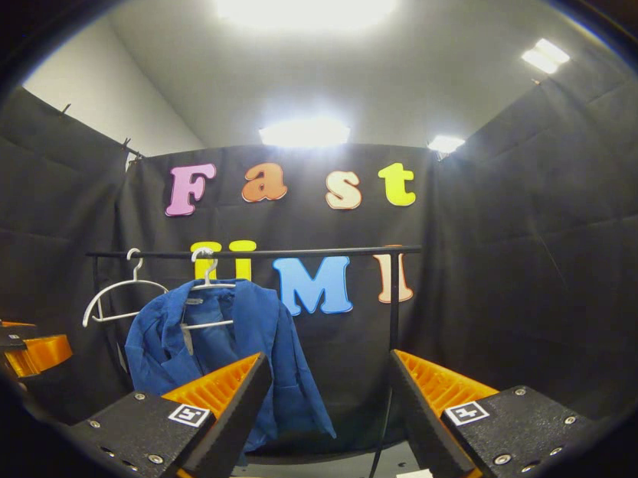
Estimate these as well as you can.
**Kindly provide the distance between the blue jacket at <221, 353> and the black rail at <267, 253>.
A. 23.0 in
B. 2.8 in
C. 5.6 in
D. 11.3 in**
D. 11.3 in

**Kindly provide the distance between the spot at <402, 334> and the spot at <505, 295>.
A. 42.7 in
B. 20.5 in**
B. 20.5 in

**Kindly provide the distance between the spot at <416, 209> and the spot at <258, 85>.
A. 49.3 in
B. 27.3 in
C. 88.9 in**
C. 88.9 in

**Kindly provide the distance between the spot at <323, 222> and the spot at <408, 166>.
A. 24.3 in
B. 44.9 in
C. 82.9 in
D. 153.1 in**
A. 24.3 in

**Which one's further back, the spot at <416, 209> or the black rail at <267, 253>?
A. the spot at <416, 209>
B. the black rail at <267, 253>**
A. the spot at <416, 209>

